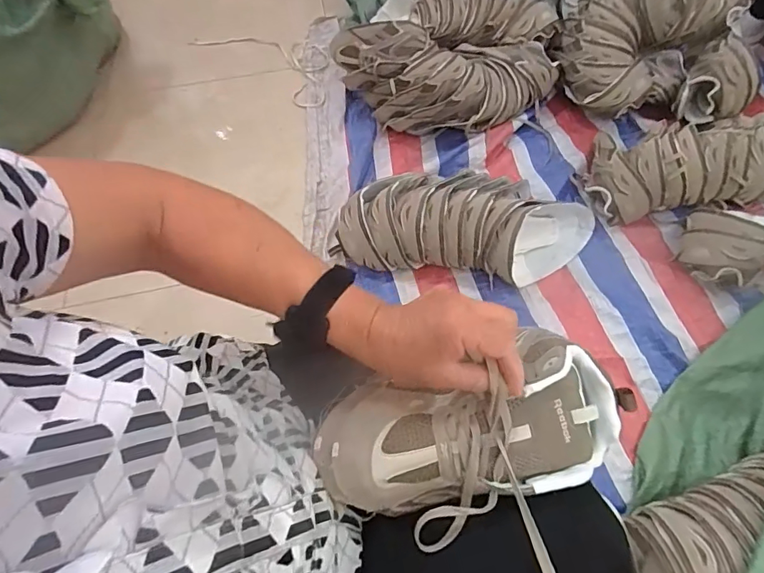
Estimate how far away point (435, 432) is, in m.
0.340
